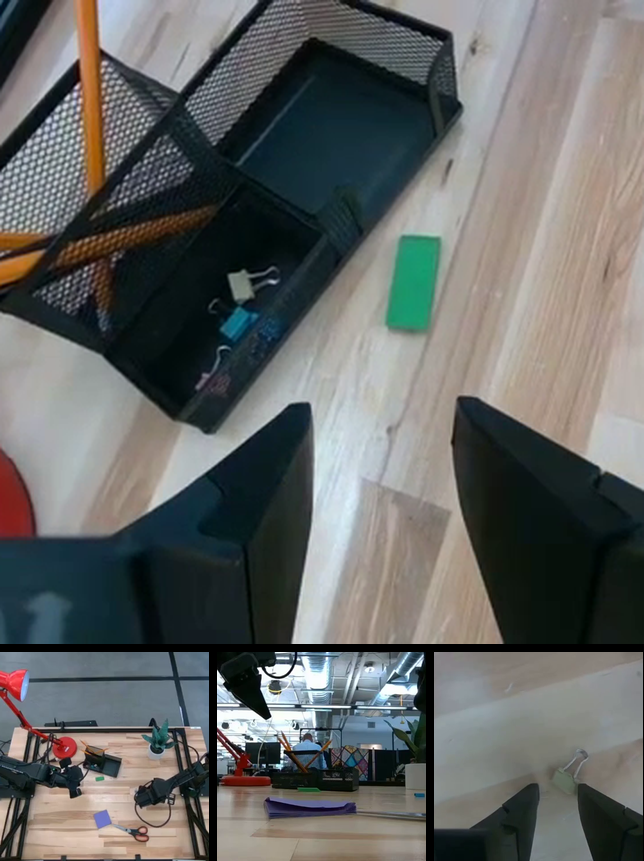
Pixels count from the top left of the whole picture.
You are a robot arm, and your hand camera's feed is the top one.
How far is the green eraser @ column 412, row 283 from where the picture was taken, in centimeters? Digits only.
27.0

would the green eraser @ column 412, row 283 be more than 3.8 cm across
no

